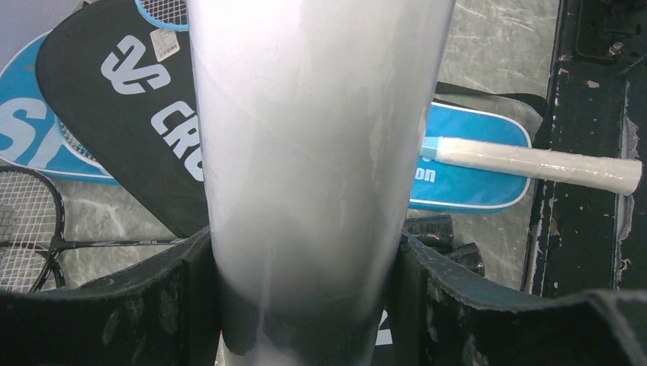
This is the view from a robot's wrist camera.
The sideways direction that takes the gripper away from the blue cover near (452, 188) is left.
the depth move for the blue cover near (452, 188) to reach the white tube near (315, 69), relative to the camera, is closer
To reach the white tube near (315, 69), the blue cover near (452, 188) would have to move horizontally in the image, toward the left.
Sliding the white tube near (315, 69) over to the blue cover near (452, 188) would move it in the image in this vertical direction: down.
